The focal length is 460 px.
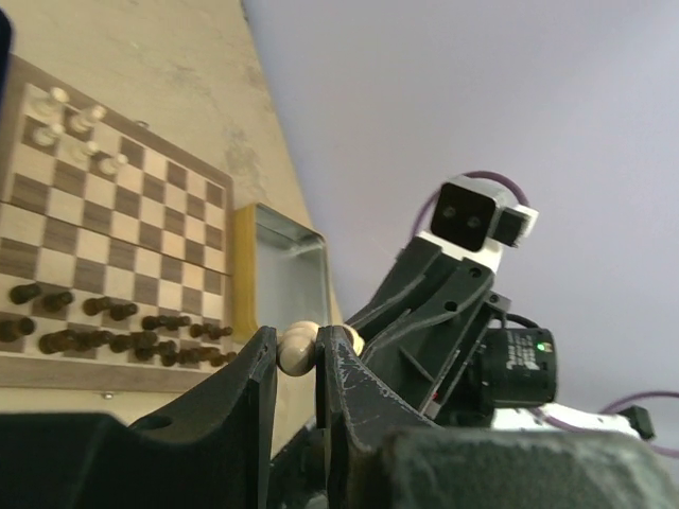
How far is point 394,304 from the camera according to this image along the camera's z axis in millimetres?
257

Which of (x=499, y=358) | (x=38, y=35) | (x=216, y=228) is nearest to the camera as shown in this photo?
(x=499, y=358)

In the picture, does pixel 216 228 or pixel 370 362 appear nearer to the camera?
pixel 370 362

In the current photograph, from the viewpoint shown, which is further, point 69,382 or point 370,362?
point 69,382

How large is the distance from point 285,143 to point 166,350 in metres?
0.533

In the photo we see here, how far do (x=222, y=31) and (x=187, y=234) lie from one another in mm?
402

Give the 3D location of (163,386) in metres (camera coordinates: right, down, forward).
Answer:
(-0.177, 0.133, 0.452)

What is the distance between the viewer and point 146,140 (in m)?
0.510

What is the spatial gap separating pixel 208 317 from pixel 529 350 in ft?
1.144

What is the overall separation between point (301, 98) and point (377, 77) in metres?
0.151

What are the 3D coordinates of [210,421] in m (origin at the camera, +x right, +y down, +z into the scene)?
(-0.020, 0.026, 0.071)

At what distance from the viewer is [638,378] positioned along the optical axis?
0.701 meters

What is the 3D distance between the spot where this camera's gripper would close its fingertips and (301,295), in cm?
59.2

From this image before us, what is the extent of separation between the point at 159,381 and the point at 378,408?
42.5 cm

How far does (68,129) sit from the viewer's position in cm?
42.6

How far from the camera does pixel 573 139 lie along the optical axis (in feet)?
2.203

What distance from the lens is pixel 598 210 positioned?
0.678m

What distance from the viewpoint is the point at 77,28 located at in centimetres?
49.4

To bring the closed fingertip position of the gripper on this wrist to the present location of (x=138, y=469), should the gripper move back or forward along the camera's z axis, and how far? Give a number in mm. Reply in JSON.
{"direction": "back", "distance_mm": 108}

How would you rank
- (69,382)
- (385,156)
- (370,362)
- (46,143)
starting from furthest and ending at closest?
(385,156) → (46,143) → (69,382) → (370,362)

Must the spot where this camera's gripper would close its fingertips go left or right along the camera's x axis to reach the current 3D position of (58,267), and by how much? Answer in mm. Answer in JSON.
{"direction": "left", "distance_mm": 232}

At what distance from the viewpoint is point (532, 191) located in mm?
711

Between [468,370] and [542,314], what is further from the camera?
[542,314]

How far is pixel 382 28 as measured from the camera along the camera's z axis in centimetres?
75.8

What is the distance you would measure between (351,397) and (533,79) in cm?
71.5

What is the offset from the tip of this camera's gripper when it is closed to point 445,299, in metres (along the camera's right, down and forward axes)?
(0.072, -0.001, 0.114)

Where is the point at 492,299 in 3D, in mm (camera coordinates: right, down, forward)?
(96, 28, 288)
